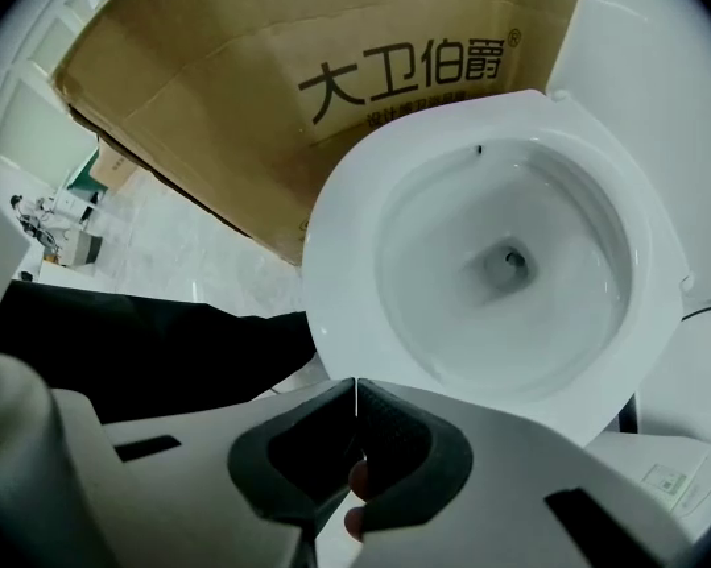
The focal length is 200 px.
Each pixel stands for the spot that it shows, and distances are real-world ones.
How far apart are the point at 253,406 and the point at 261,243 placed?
0.41 meters

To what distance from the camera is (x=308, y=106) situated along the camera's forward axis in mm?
203

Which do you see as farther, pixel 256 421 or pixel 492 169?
pixel 492 169

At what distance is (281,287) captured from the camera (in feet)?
1.94

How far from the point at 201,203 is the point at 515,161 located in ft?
1.56

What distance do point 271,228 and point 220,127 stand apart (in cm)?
22.3

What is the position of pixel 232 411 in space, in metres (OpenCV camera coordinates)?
(-0.049, 0.051, 0.065)

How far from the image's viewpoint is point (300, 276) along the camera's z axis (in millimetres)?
585

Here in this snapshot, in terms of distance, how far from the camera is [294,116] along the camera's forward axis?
21.0 cm

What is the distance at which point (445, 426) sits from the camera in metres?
0.06

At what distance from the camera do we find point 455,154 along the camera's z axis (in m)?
0.20

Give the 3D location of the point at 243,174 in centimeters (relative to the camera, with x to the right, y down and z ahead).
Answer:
(-16.8, -16.4, 25.4)

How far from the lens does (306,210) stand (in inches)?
15.05

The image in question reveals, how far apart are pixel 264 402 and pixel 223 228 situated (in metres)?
0.83

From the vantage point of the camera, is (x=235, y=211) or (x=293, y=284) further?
(x=293, y=284)

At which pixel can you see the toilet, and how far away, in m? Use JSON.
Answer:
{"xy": [505, 260], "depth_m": 0.341}

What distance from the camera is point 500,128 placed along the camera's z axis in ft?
0.57

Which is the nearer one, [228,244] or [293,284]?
[293,284]
